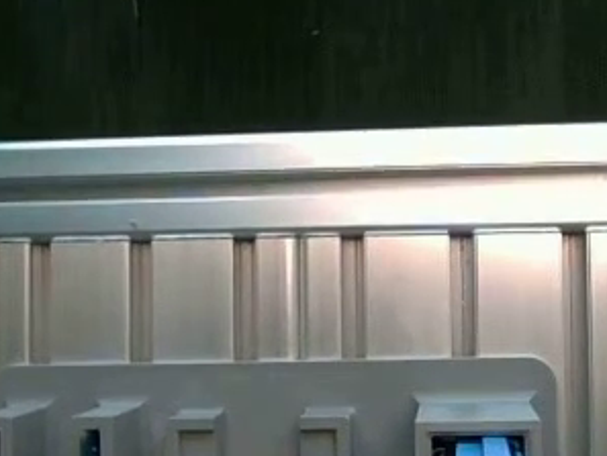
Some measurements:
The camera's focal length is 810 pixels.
Find the distance between pixel [135, 338] and pixel [133, 442].
Options: 0.069 metres | 0.037 metres
0.037 metres
Looking at this photo, what's the depth of pixel [507, 328]?
Options: 0.137 metres | 0.068 metres | 0.034 metres | 0.277 metres
0.277 metres
Which is closer to where the photo was taken from, pixel [244, 97] or pixel [133, 442]?
Options: pixel [133, 442] | pixel [244, 97]
pixel [133, 442]
What is the direct line distance between pixel [260, 283] and pixel [244, 97]?
Options: 0.188 metres | 0.394 metres | 0.827 metres
0.827 metres
depth from camera for pixel [135, 338]
Options: 0.297 metres | 0.193 metres
0.297 metres
What is the distance between the camera and pixel [585, 414]?
Options: 0.154 metres | 0.273 metres | 0.482 metres
0.273 metres
In this picture, how far from the camera is pixel [260, 283]?
Options: 0.137 metres | 0.290 metres
0.290 metres
please estimate depth for pixel [313, 346]
Options: 0.637 metres | 0.192 metres | 0.286 metres | 0.427 metres
0.286 metres
